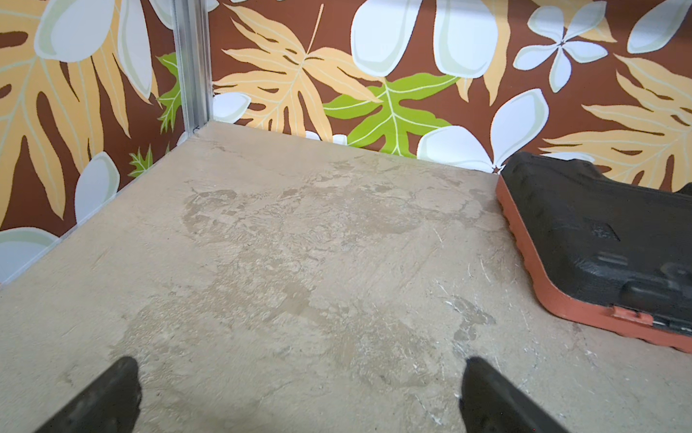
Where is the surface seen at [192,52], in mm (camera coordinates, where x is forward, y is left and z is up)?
(453, 232, 231)

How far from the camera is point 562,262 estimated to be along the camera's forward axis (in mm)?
278

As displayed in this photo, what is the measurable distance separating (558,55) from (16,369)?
23.32 inches

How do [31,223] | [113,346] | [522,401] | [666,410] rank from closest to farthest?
[522,401], [113,346], [666,410], [31,223]

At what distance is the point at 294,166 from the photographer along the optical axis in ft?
1.370

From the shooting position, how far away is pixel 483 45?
435 mm

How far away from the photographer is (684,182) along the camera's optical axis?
0.502m

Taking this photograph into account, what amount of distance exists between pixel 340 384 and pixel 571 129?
452mm

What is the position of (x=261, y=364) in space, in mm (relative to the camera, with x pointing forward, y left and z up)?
(218, 57, -91)

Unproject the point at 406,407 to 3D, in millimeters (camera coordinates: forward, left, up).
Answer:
(218, -35, -109)

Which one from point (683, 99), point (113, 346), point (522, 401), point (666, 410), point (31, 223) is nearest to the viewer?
point (522, 401)

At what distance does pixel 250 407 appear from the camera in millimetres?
198

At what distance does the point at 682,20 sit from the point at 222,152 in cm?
54.6

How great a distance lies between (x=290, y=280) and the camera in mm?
275

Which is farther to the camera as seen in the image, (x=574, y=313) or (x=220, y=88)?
(x=220, y=88)

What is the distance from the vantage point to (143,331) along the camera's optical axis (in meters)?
0.217

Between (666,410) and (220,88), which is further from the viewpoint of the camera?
(220,88)

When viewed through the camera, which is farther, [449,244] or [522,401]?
[449,244]

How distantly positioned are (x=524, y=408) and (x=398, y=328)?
7.16 inches

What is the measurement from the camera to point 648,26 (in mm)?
408

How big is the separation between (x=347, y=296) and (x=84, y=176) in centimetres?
31.3

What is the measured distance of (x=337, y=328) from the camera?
0.820ft

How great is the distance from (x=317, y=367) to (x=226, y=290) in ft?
0.296
